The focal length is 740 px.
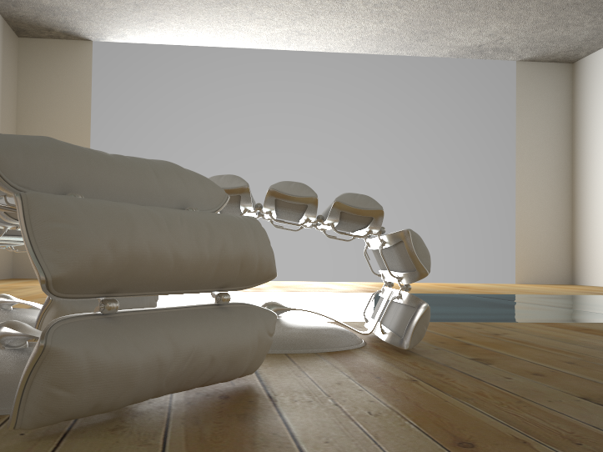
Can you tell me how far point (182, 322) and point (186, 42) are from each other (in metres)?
6.88

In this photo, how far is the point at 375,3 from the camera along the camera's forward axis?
21.1 ft

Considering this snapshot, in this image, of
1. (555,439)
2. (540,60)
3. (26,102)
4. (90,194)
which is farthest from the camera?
(540,60)

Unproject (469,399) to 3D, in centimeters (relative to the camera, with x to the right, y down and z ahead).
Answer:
(27, 28, 120)

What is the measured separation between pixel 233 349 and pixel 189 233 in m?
0.21

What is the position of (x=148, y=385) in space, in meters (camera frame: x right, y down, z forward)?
(-0.21, 0.22, 1.00)

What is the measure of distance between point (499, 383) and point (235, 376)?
501 mm

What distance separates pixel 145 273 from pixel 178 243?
0.25 feet

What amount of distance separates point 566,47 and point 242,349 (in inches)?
290

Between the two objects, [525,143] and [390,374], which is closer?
[390,374]

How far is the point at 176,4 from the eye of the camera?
6475 millimetres

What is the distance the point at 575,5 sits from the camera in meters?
6.46

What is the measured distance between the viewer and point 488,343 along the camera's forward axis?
2.06 metres

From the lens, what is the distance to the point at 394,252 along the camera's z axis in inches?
72.3

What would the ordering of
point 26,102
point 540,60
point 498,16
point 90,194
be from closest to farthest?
1. point 90,194
2. point 498,16
3. point 26,102
4. point 540,60

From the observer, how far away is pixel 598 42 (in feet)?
24.7

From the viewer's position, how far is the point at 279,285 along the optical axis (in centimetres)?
645

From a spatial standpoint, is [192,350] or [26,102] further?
[26,102]

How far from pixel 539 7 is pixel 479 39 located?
994 millimetres

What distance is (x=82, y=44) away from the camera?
755cm

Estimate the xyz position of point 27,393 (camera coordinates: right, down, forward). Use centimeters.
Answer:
(-32, 20, 86)

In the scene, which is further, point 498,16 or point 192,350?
point 498,16

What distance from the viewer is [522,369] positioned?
155 centimetres
